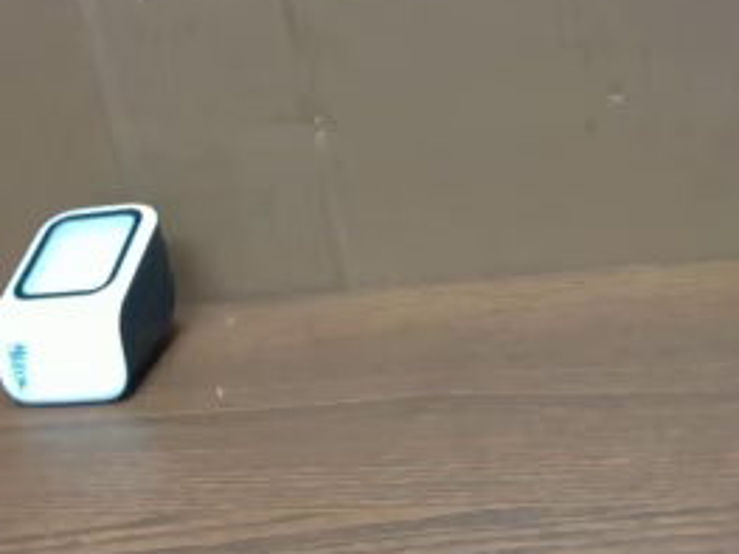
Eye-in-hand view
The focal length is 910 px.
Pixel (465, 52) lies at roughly 57.9 centimeters from the camera.
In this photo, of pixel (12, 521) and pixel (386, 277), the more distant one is pixel (386, 277).
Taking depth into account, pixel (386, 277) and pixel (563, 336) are 15.6 centimeters apart.
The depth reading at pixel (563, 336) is 53.9 centimeters.
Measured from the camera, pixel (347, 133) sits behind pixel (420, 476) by 18.2 centimeters.
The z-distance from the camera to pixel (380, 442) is 46.7 centimeters.
